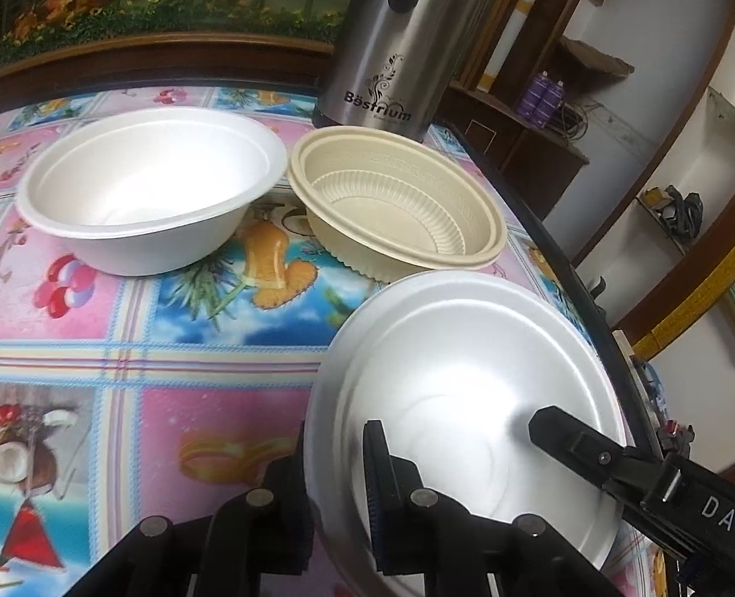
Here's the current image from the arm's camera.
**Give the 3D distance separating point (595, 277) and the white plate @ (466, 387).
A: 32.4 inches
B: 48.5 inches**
B

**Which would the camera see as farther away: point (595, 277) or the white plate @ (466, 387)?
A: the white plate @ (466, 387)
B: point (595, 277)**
B

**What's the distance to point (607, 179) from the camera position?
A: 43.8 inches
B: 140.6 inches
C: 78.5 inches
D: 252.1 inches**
A

